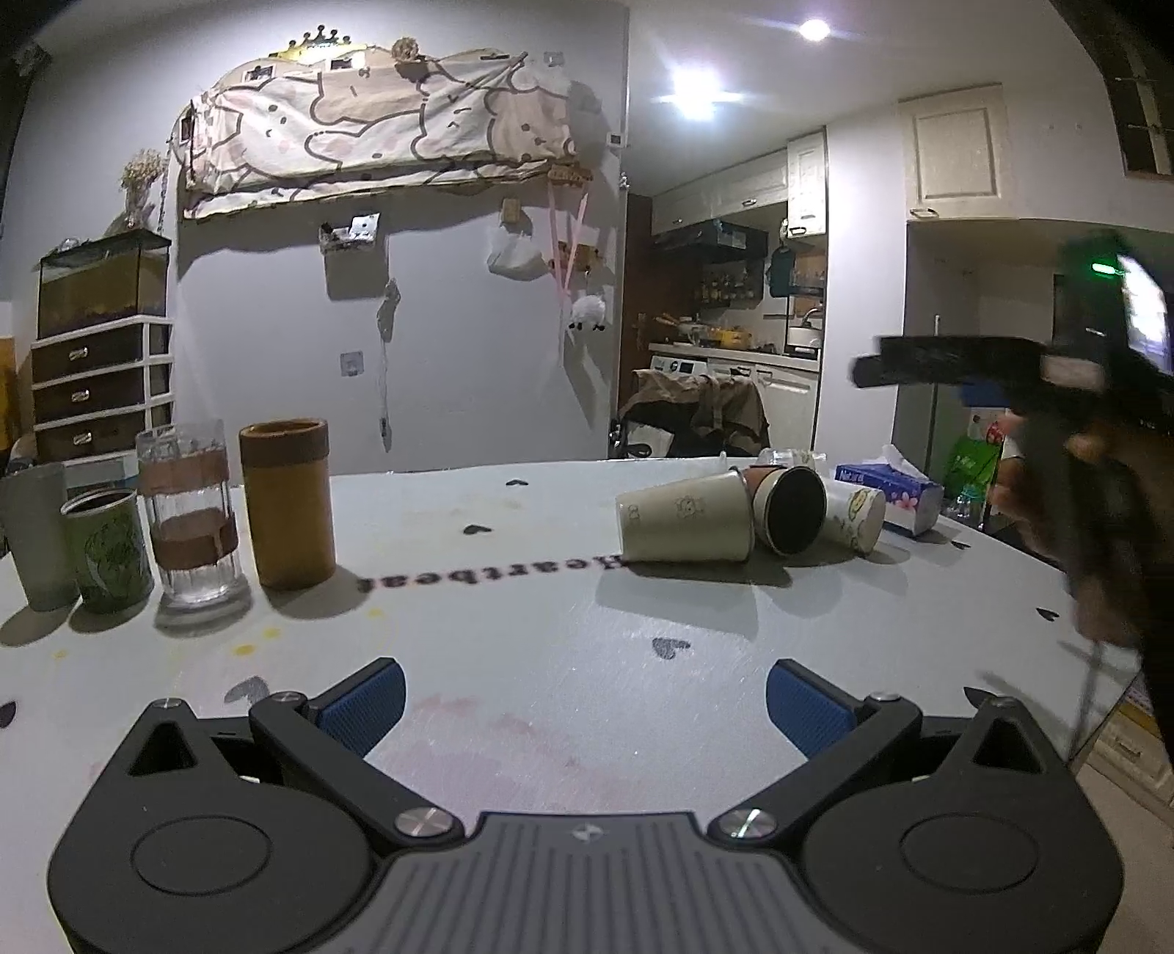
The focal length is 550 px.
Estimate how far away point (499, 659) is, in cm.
30.8
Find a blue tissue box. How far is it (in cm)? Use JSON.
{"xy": [910, 501], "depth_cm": 51.8}
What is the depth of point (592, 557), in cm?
45.7
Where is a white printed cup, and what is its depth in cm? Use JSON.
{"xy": [687, 521], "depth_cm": 41.7}
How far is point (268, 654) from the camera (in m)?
0.288
